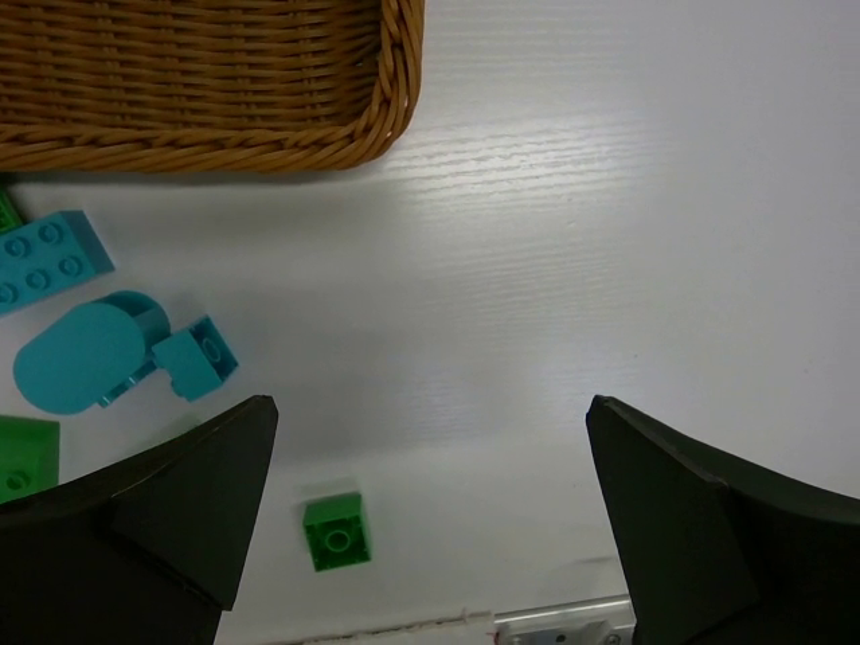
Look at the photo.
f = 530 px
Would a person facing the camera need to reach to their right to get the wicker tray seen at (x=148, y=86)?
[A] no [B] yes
B
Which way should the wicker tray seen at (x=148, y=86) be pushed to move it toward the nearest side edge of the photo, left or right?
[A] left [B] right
A
